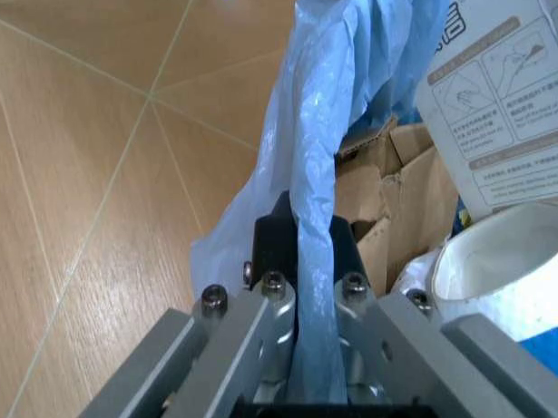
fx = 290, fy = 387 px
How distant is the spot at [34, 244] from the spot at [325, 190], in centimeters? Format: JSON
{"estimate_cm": 32.6}

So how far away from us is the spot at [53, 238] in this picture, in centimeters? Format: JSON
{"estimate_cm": 29.3}

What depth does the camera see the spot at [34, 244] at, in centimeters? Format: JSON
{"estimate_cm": 28.6}

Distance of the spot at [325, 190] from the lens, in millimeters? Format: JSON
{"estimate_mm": 92}

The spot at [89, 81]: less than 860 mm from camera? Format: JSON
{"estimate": true}

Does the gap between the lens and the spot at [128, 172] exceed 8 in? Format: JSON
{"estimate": true}

